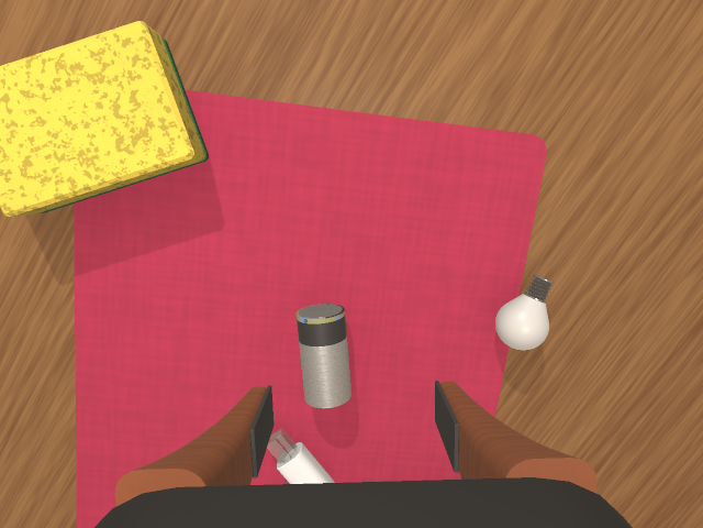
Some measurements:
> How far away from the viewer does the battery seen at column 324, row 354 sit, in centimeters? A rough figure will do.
22 centimeters
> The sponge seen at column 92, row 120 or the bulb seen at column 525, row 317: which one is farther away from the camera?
the bulb
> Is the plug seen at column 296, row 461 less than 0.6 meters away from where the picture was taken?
yes
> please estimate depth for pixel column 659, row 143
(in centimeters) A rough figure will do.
23 centimeters
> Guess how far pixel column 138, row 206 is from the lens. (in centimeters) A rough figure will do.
23 centimeters
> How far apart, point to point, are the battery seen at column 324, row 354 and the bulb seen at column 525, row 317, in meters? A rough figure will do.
0.11 meters
